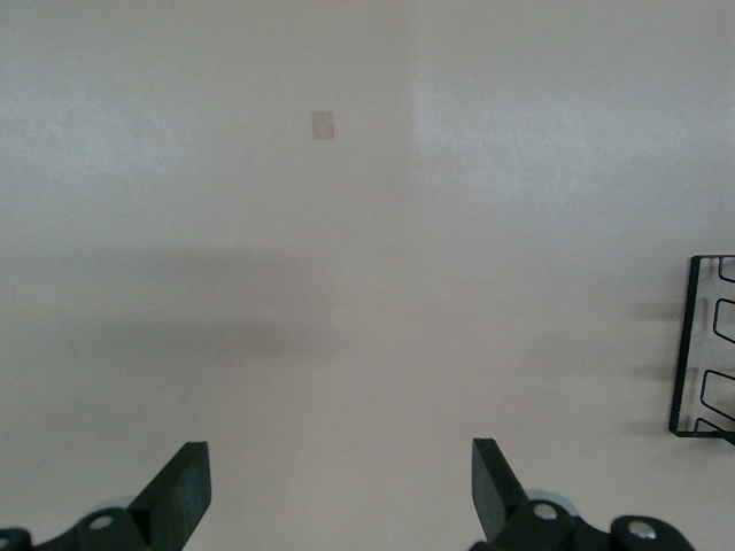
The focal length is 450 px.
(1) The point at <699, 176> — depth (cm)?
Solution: around 50.1 centimeters
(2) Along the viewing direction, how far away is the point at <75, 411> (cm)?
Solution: around 55.9 centimeters
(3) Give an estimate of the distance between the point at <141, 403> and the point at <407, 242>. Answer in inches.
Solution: around 15.3 inches
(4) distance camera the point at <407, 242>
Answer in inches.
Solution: around 20.4 inches
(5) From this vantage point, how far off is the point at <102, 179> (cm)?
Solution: around 50.6 centimeters
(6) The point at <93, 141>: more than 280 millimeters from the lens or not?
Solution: yes
